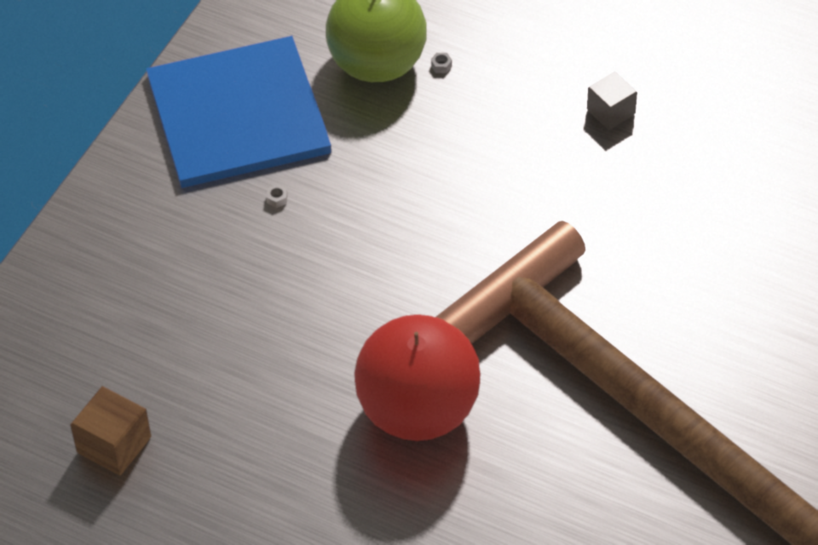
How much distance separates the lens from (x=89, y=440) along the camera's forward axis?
1.440 metres

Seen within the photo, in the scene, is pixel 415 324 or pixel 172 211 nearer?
pixel 415 324

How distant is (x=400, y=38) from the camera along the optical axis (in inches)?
62.81

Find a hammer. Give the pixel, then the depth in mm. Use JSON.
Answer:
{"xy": [624, 376], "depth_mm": 1461}

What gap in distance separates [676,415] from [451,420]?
0.440ft

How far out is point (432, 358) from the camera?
1.419 m

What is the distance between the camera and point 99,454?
4.747 feet

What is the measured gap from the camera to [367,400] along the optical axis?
143.2 cm

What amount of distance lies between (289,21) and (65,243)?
0.235 metres

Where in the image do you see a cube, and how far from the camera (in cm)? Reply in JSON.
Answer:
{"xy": [111, 430], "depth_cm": 143.5}

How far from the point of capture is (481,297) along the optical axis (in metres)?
1.496

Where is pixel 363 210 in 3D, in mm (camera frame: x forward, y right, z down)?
(1572, -29, -40)

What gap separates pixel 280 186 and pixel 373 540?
0.879ft

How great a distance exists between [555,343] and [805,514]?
7.46 inches

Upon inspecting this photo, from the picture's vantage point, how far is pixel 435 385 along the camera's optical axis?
1.416 metres

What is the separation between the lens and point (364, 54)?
1.596 meters

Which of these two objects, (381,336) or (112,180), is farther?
(112,180)

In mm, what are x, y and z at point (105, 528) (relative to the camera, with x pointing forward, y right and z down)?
(1432, -178, 150)

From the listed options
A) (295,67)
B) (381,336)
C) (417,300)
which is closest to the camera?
(381,336)
